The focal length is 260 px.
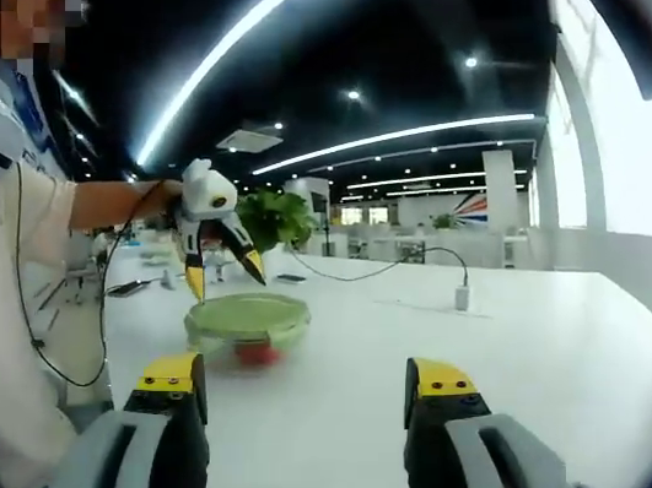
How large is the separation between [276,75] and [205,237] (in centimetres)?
308.5

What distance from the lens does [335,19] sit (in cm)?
175.0

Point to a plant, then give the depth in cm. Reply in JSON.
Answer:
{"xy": [276, 220], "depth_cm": 79.1}

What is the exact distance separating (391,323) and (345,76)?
3.134 meters

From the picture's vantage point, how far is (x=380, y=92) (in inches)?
118.46

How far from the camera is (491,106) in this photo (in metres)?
2.822

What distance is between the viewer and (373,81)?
9.126ft

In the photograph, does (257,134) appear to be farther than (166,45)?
Yes

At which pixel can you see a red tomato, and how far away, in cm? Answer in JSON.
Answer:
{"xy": [258, 352], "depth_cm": 31.2}

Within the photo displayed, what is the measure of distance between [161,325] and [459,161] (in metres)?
5.825

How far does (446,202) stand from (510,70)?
3135mm

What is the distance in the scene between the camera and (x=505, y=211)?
4.172m

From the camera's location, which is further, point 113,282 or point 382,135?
point 382,135

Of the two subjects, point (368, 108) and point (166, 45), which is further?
point (368, 108)

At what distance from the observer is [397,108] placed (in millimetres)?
3349

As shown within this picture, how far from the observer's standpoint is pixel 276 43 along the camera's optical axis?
6.830ft

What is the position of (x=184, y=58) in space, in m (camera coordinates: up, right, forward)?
(2.045, -1.535, 1.996)

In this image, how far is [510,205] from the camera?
4.125 metres

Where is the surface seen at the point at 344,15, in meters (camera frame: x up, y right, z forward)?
(2.101, 0.196, 1.697)
